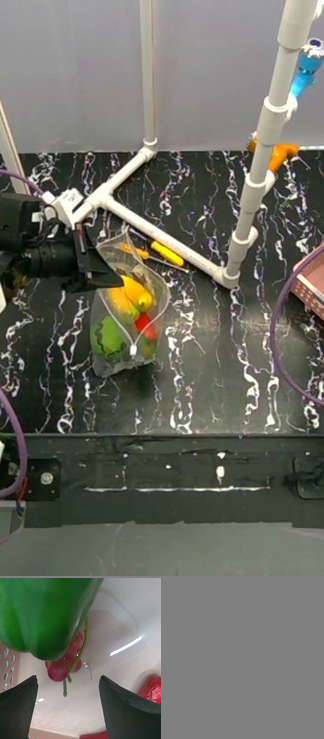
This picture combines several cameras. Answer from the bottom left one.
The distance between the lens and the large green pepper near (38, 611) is 6.7 centimeters.
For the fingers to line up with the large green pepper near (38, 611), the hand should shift 1.3 centimeters left.
